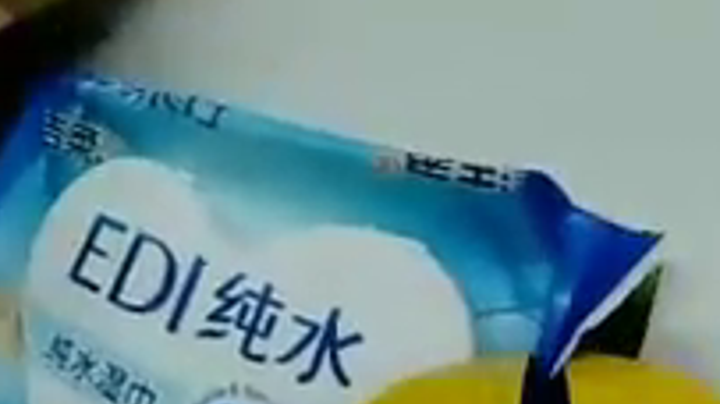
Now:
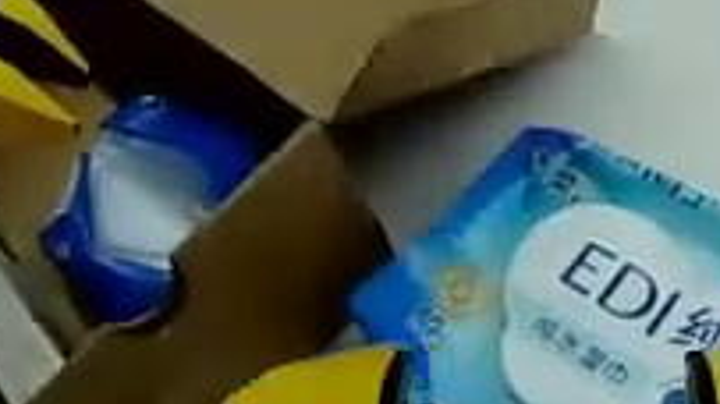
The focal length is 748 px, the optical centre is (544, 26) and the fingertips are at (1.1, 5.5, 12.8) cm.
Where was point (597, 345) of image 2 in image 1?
[114, 362]
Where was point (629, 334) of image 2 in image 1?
[149, 337]
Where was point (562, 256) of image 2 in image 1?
[72, 245]
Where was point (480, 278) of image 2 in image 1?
[5, 297]
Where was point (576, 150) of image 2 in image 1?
[85, 97]
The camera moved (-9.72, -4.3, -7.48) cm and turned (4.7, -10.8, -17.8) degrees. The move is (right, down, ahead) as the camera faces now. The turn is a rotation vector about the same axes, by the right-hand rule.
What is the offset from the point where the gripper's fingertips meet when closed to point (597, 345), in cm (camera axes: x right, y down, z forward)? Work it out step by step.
Match in image 1: (114, 362)
Lens distortion: too large to triangulate
Depth by eye ~ 20.8 cm
Right of the camera ~ 1.6 cm
Down from the camera ~ 9.5 cm
Offset = (right, down, depth) - fingertips = (1.6, 9.5, 20.8) - (1.1, 5.5, 12.8) = (0.5, 4.0, 8.0) cm
Would closing now pinch that exact spot? no
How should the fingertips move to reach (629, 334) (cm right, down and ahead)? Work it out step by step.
Match in image 1: (149, 337)
Lens distortion: too large to triangulate
Depth by eye ~ 21.0 cm
Right of the camera ~ 2.5 cm
Down from the camera ~ 9.3 cm
Offset = (right, down, depth) - fingertips = (2.5, 9.3, 21.0) - (1.1, 5.5, 12.8) = (1.4, 3.8, 8.2) cm
Would closing now pinch that exact spot? no
